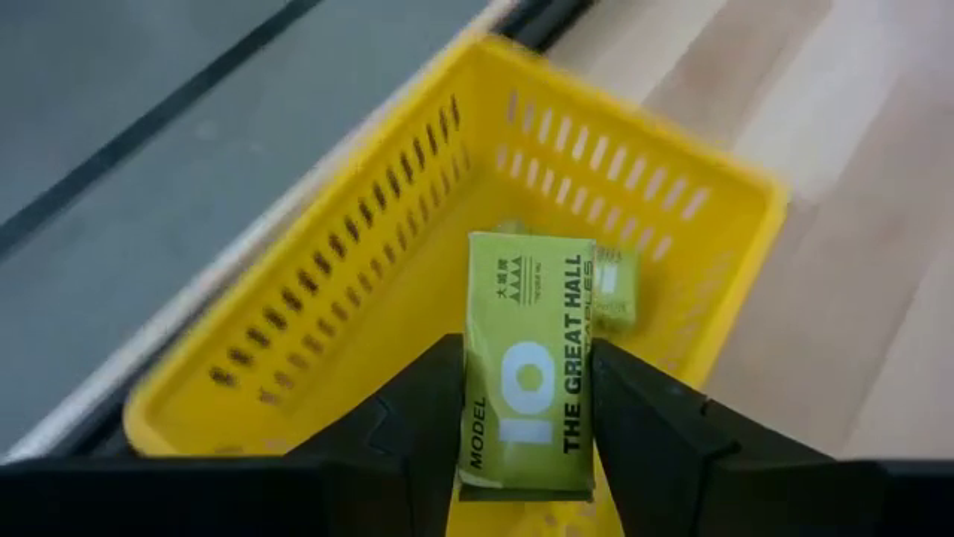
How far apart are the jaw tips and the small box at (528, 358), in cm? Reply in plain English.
The separation between the fingertips and the small box at (528, 358) measures 1.3 centimetres.

